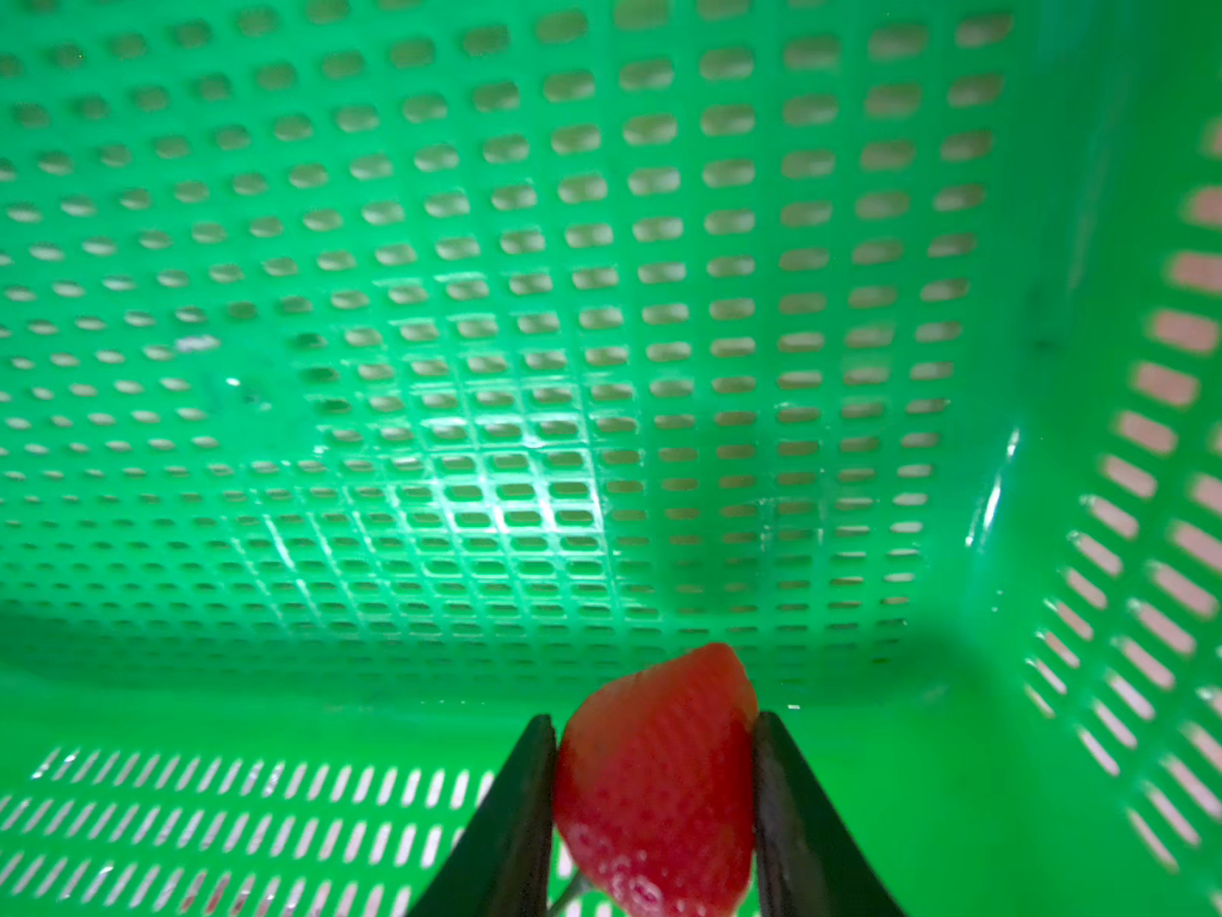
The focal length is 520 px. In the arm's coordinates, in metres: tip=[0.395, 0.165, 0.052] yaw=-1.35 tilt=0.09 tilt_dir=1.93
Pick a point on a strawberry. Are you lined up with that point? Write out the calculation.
Strawberry: at (655, 805)
Where the gripper would land: (647, 752)
Error right in the image ≈ 0.002 m
Error up in the image ≈ 0.005 m (measured parallel to the ground, though from here the point appears below the landing spot)
Image right, in the arm's axes = (cos(yaw), sin(yaw)) = (cos(-1.35), sin(-1.35)) = (0.219, -0.976)
Image up, in the arm's axes = (-sin(yaw), cos(yaw)) = (0.976, 0.219)
Move = error right · image right + error up · image up = 0.002 · (0.219, -0.976) + 0.005 · (0.976, 0.219) = (0.005, -0.001) m
Target = tip + move = (0.395, 0.165) + (0.005, -0.001) = (0.400, 0.164) m
Distance to move = √(0.005² + (-0.001)²) = 0.005 m
Lined up (within 0.02 m)? 0.005 < 0.02, so yes
